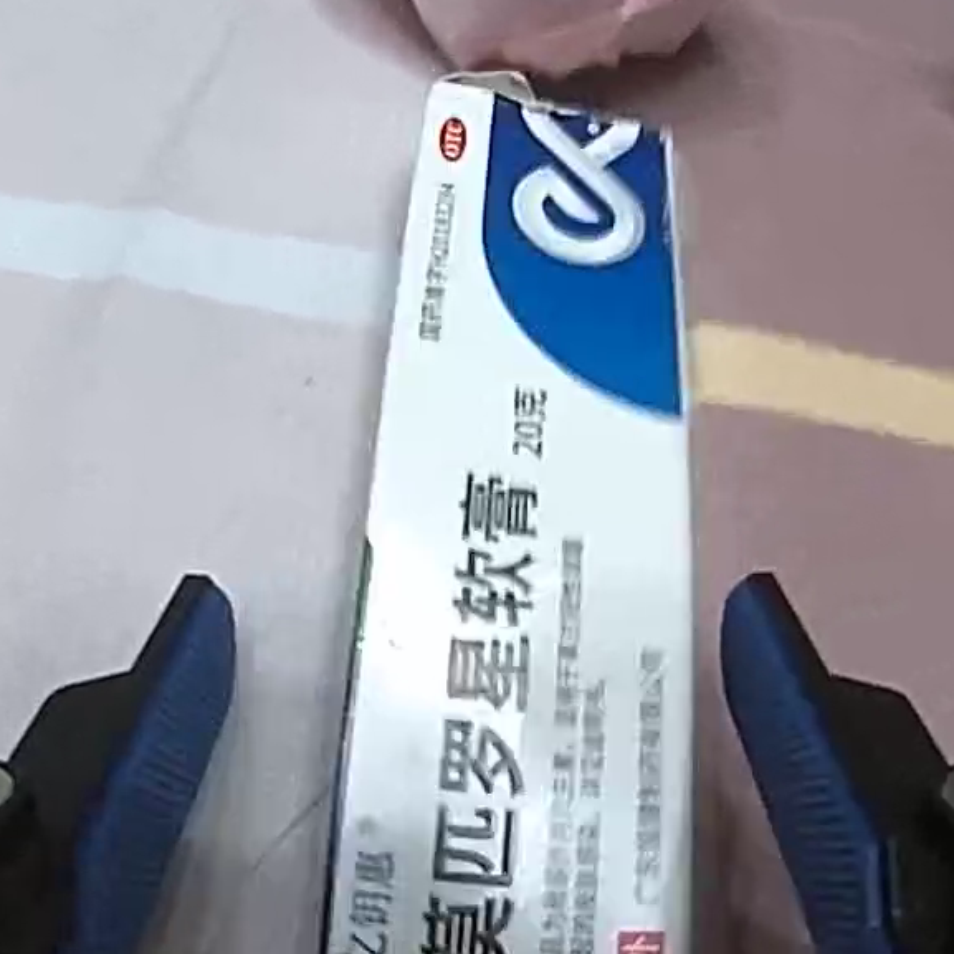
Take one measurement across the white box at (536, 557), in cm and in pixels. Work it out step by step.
Real span ≈ 4.4 cm
Edge pixels: (363, 555), (690, 559)
Span in pixels = sqrt((690 - 363)^2 + (559 - 555)^2) = 327 px
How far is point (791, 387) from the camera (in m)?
0.17
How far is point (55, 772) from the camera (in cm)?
7.8
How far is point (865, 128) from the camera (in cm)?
20.4
